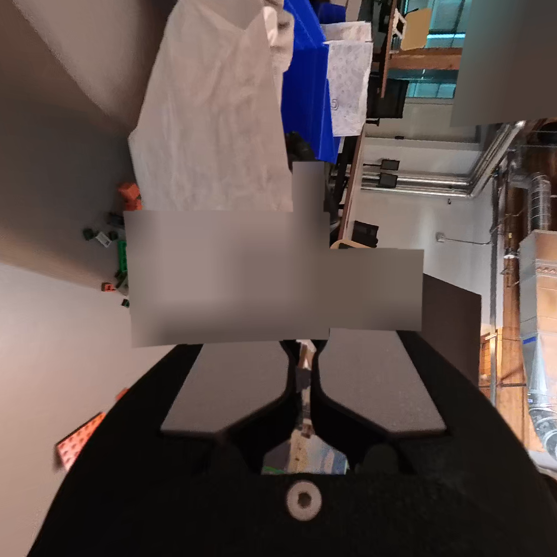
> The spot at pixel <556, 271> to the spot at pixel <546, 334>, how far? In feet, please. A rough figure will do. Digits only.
2
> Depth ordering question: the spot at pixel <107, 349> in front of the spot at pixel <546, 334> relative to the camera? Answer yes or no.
Yes
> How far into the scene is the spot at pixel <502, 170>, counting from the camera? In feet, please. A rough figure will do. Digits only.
15
